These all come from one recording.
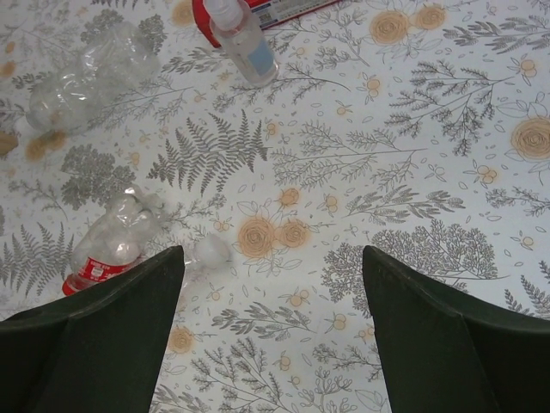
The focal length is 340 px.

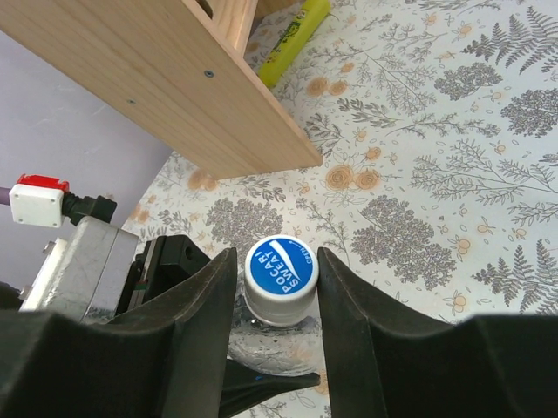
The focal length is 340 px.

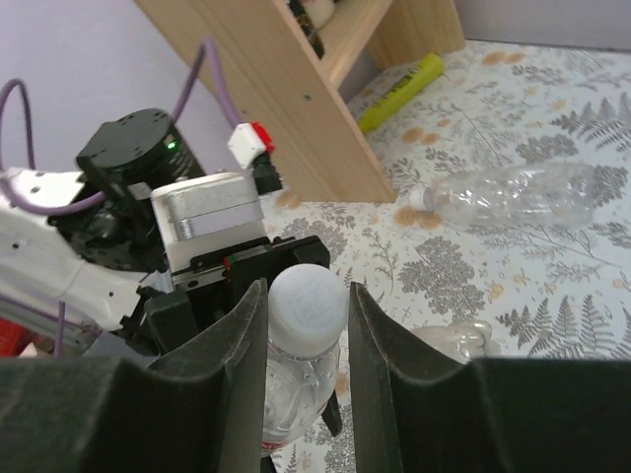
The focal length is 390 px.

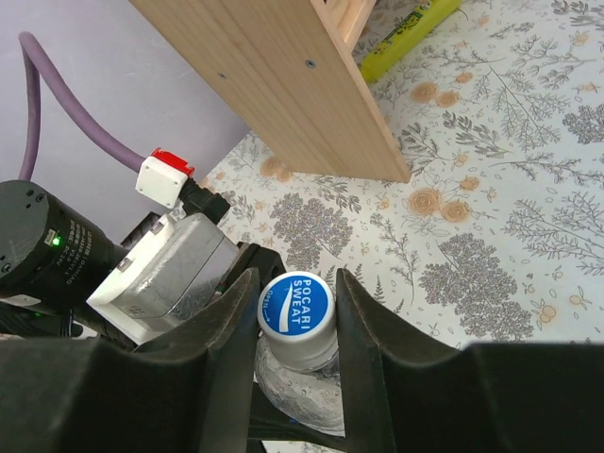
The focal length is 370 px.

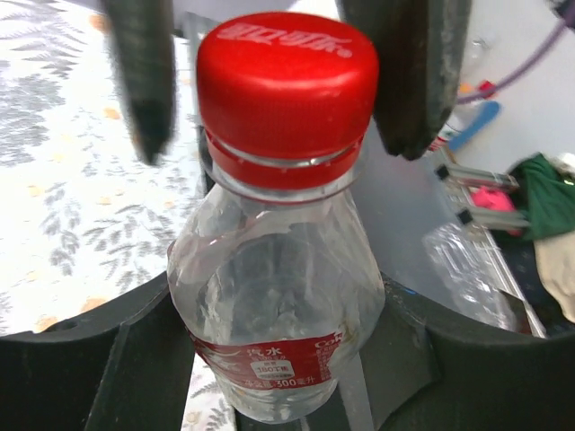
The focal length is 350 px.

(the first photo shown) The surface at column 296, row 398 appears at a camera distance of 12.8 in.
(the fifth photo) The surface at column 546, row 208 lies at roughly 30.6 in from the camera.
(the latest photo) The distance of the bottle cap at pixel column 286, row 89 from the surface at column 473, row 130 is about 95.3 in.
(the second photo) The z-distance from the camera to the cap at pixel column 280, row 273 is 5.2 in.
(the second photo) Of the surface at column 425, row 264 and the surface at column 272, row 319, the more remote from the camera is the surface at column 425, row 264.
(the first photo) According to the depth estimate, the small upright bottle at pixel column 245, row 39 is 12.2 in from the camera.
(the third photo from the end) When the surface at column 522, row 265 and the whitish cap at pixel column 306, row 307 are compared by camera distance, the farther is the surface at column 522, row 265.
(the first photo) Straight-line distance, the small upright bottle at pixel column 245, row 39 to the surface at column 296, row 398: 13.5 in.
